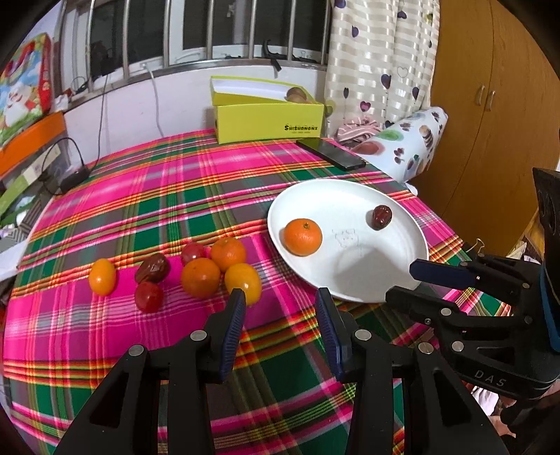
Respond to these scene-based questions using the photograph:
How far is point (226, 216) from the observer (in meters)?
0.272

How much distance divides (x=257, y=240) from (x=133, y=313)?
15.7 cm

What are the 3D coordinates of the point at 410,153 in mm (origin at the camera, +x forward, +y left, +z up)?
(541, -407, 263)

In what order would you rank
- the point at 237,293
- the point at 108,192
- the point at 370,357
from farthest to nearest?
the point at 108,192, the point at 237,293, the point at 370,357

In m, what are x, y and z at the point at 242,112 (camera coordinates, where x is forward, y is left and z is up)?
(0.422, 0.083, 0.282)

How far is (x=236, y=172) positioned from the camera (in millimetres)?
357

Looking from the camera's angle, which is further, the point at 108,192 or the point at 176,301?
the point at 108,192

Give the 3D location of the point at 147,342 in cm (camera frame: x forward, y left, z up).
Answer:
(14.8, 11.6, -9.2)

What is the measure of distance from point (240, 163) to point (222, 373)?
0.374 metres

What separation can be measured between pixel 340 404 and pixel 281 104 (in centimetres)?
53.9

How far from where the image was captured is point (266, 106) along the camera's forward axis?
428 mm

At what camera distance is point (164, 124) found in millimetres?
568

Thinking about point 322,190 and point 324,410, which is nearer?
point 324,410

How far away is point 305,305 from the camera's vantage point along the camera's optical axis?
0.621ft

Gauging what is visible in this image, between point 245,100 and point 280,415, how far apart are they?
0.525m

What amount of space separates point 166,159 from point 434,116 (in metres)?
0.958

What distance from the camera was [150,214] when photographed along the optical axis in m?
0.269

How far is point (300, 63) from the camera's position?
58.5 centimetres

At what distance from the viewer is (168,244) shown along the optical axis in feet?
0.758

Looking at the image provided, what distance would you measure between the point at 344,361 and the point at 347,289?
0.448ft

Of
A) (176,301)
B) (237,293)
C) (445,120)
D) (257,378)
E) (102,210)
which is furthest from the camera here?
(445,120)

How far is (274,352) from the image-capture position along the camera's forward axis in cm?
15.7
